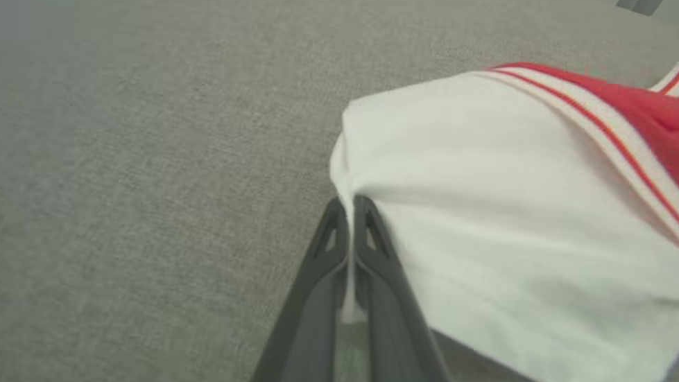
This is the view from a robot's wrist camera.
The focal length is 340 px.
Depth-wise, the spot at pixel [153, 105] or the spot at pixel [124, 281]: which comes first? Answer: Of the spot at pixel [153, 105] and the spot at pixel [124, 281], the camera is closer to the spot at pixel [124, 281].
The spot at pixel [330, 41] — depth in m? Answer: Along the camera's viewing axis, the spot at pixel [330, 41] is 0.199 metres out.
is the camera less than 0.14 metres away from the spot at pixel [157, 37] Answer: no
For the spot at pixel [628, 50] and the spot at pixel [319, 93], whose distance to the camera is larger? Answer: Of the spot at pixel [628, 50] and the spot at pixel [319, 93], the camera is farther from the spot at pixel [628, 50].
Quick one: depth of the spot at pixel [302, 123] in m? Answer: The spot at pixel [302, 123] has a depth from the camera of 0.159 metres.
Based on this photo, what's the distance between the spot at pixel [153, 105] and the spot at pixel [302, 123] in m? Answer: The spot at pixel [153, 105] and the spot at pixel [302, 123] sit about 0.071 metres from each other.
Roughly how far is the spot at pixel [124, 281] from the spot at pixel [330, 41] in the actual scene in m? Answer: Between the spot at pixel [124, 281] and the spot at pixel [330, 41], the distance is 0.161 metres.
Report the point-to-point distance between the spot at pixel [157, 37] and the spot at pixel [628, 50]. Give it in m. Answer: The straight-line distance between the spot at pixel [157, 37] and the spot at pixel [628, 50] is 0.315 metres.
